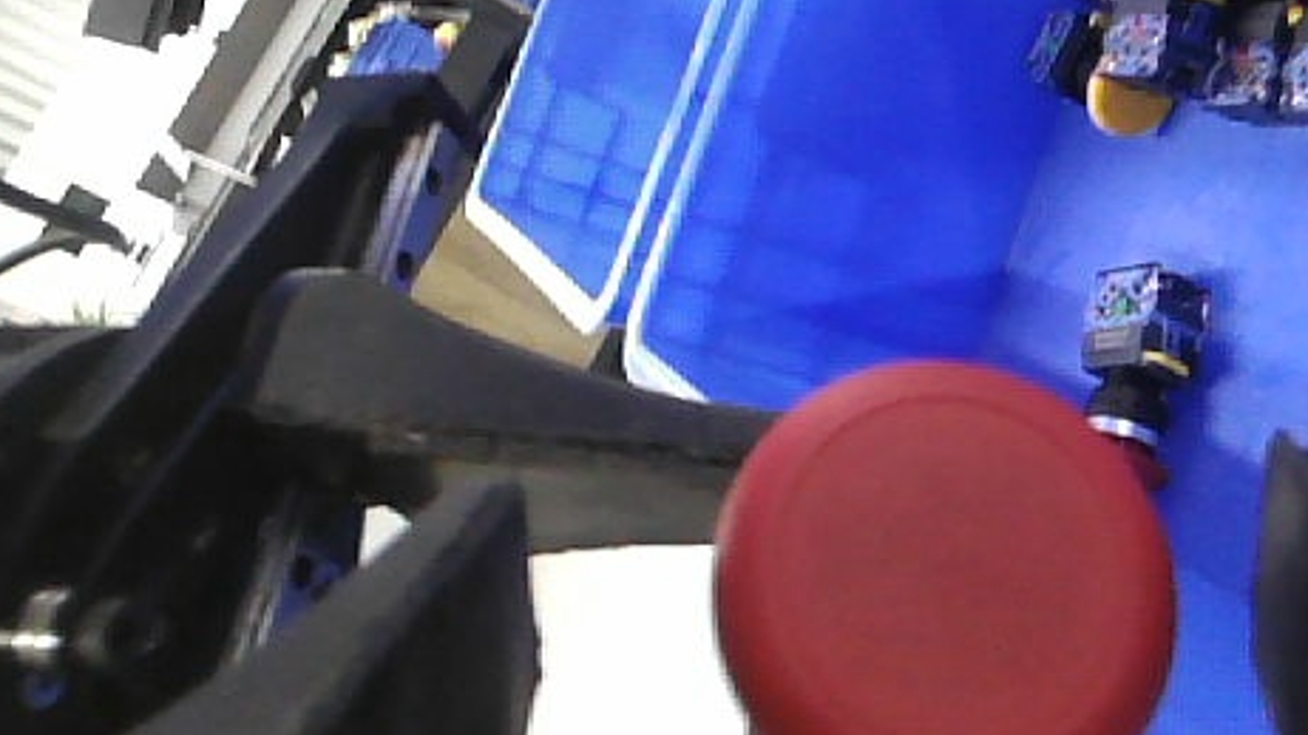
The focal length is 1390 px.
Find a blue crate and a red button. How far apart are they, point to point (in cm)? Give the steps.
Blue crate: pixel (611, 78), depth ~ 99.4 cm
Red button: pixel (946, 586), depth ~ 11.0 cm
Gap across the image ~ 21.6 cm
Depth gap = 99.4 - 11.0 = 88.4 cm
Straight-line distance = sqrt(gap across the image**2 + depth gap**2) = sqrt(21.6**2 + 88.4**2) = 91.0 cm
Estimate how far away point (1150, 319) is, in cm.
50.1
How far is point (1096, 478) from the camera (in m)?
0.115
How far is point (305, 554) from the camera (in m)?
0.185
